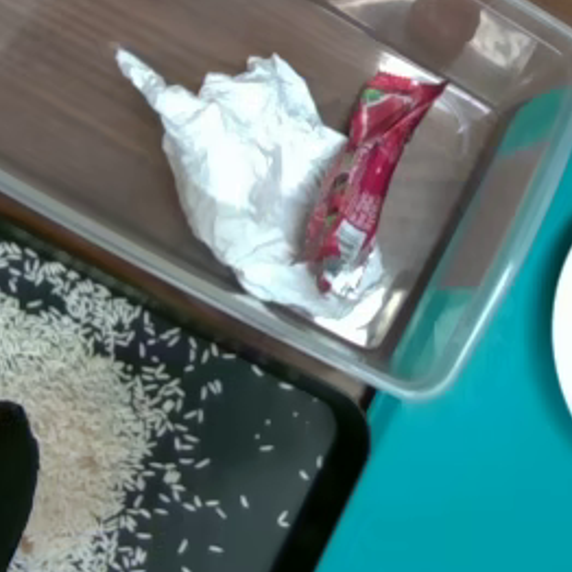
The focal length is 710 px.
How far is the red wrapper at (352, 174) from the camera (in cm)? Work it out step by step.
Actual span: about 3.1 cm
Opposite edges: (331, 165), (388, 189)
Span in pixels = sqrt((388 - 331)^2 + (189 - 165)^2) = 62 px
Depth = focal length * actual span / span in pixels = 710 * 3.1 / 62 = 35.5 cm
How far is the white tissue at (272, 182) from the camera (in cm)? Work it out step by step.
Actual span: about 8.2 cm
Opposite edges: (189, 219), (337, 154)
Span in pixels = sqrt((337 - 189)^2 + (219 - 154)^2) = 162 px
Depth = focal length * actual span / span in pixels = 710 * 8.2 / 162 = 35.9 cm
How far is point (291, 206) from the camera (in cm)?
35.7
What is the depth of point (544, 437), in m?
0.396
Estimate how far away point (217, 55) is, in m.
0.392
